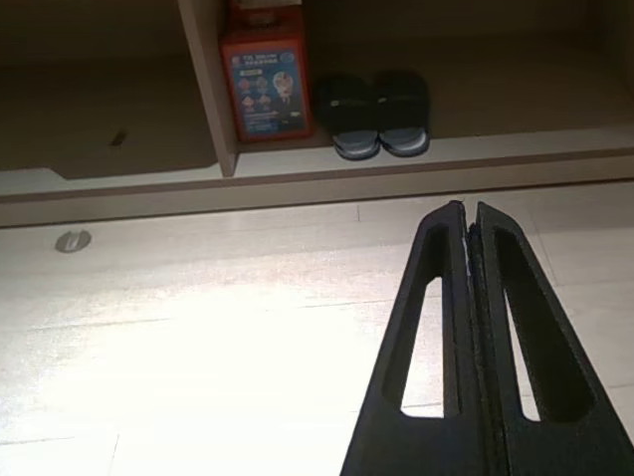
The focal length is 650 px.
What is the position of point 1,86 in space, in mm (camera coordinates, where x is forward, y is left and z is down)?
(1494, 662, -323)

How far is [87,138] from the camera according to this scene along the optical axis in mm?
1312

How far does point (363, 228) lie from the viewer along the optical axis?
1.144 metres

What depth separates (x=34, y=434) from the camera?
2.990 ft

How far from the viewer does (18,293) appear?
3.669 ft

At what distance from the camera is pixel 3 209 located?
4.012ft

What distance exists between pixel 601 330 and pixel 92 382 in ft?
2.434

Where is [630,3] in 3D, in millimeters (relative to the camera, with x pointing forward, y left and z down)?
(1199, -614, -461)

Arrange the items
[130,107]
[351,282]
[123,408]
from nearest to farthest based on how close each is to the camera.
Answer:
[123,408] → [351,282] → [130,107]

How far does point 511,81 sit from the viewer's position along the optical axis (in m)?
1.323

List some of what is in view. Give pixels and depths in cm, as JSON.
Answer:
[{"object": "shelf", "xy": [528, 150], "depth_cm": 114.2}]

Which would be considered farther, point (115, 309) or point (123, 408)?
point (115, 309)

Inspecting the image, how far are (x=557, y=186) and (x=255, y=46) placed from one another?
600 mm

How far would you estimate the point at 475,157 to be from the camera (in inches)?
45.04

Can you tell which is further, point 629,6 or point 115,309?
point 629,6

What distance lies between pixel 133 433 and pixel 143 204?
0.456 meters

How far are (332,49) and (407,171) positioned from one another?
0.465 m

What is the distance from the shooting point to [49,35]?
1.526 m
